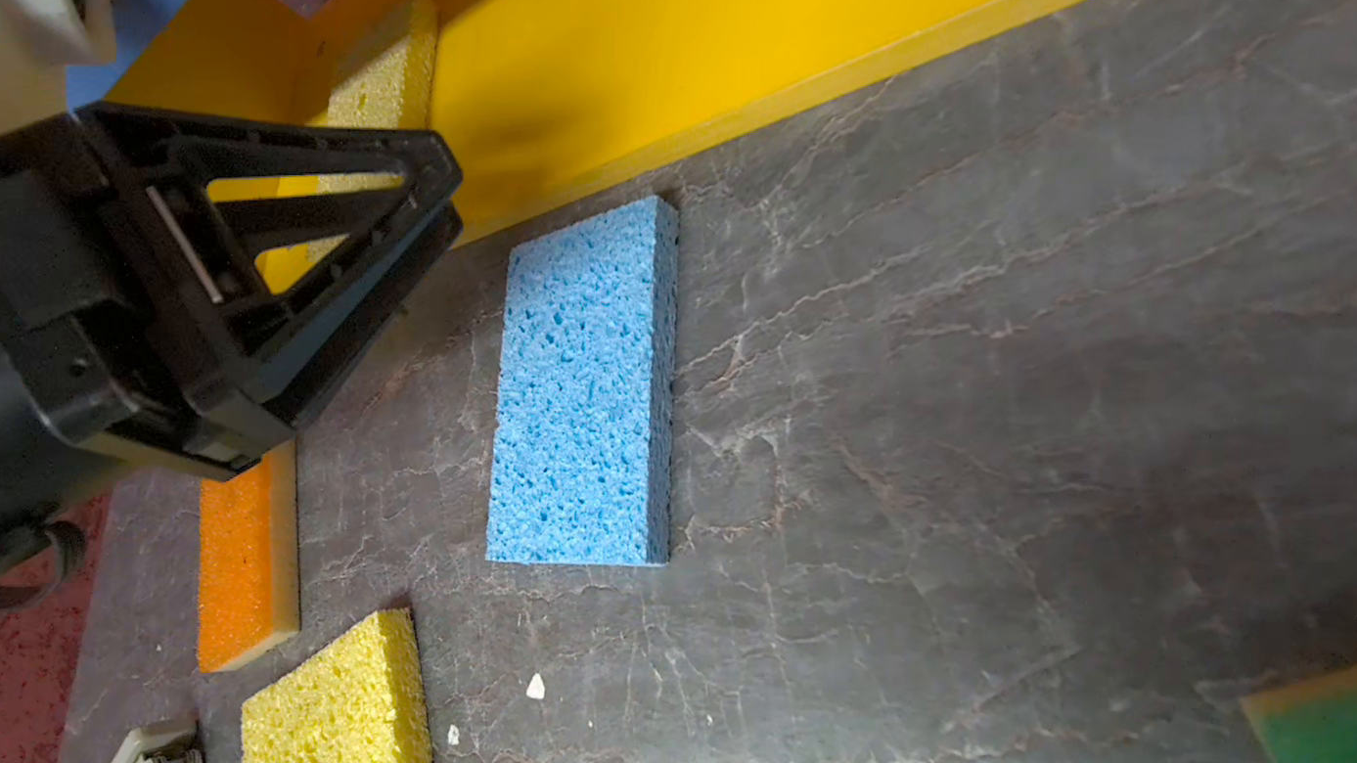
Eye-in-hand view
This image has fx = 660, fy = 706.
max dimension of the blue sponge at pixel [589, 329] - 118mm
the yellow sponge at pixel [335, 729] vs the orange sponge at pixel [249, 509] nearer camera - the yellow sponge
